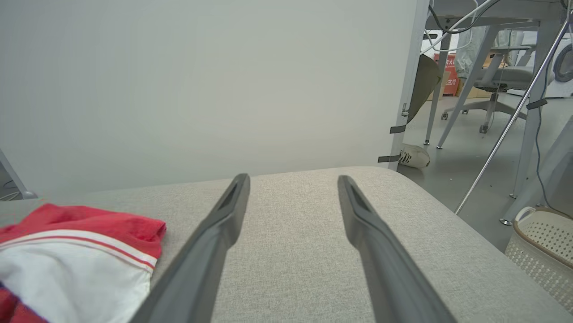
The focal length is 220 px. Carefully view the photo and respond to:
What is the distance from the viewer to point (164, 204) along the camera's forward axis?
0.374 m

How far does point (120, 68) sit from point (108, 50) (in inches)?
1.81

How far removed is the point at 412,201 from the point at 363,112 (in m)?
0.317

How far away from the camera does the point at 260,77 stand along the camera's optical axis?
56.1 centimetres

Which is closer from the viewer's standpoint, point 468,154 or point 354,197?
point 354,197

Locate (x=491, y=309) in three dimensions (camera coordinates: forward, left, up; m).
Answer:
(0.203, -0.202, -0.145)

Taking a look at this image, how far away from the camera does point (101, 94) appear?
1.840 feet

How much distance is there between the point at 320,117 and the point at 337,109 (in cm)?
5.2

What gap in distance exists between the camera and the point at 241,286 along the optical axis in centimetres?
23.1

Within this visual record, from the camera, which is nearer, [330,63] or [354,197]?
[354,197]

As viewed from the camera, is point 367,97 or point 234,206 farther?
point 367,97

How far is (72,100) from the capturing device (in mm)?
563

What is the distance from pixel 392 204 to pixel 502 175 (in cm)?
123.3

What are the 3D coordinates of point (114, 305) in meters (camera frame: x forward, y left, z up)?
(0.194, 0.158, -0.132)

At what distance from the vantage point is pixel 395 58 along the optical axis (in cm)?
55.3

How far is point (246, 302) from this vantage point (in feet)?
0.708

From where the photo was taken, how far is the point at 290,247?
27.6 cm
